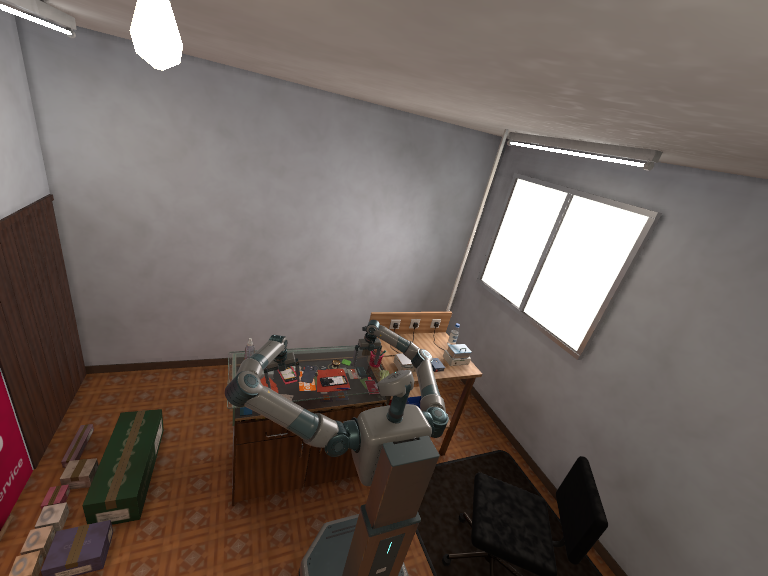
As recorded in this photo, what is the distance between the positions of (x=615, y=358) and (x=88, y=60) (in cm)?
389.0

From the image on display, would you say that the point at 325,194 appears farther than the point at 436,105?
Yes

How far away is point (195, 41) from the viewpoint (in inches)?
57.86

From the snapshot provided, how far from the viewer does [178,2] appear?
32.45 inches

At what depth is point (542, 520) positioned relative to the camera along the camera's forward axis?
80.03 inches

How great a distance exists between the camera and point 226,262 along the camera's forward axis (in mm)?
2918

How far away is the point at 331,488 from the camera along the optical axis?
8.084 feet

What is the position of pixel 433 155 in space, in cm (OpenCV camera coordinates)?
(45.5, -121.8, 313.5)

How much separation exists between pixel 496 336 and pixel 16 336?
356.1 centimetres

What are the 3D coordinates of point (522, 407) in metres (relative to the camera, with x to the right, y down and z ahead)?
(1.262, 1.089, 3.108)

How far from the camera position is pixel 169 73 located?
2.23 meters

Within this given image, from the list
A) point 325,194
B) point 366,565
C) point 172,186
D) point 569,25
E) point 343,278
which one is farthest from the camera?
point 343,278

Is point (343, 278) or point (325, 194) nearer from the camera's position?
point (325, 194)

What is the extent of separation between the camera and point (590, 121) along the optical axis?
118.4 cm

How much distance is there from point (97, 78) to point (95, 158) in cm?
49.1

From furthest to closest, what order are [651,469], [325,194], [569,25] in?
[325,194]
[651,469]
[569,25]

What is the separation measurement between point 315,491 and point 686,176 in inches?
122.98

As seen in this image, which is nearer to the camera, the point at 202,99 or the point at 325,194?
the point at 202,99

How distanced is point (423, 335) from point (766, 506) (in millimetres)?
2064

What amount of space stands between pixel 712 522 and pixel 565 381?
1.06m

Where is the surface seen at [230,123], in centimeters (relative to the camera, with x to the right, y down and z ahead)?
(-111.2, -119.1, 247.1)

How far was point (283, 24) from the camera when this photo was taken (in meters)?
0.80

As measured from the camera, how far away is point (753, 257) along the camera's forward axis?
1751mm
